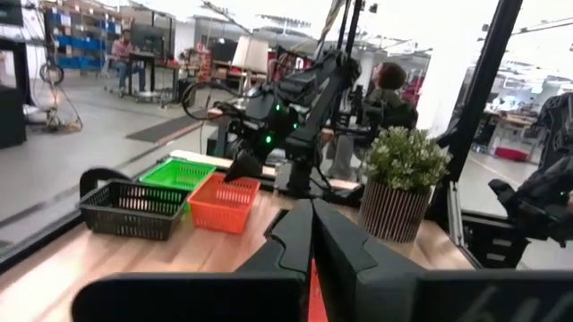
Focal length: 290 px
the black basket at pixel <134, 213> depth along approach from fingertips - 30.7cm
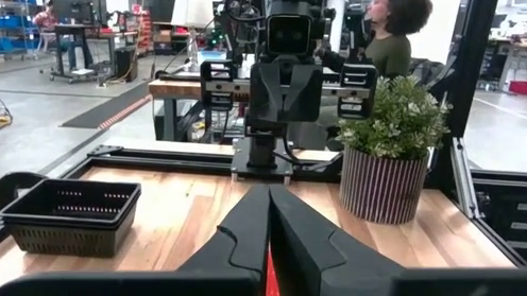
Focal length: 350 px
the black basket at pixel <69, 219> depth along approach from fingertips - 28.1cm
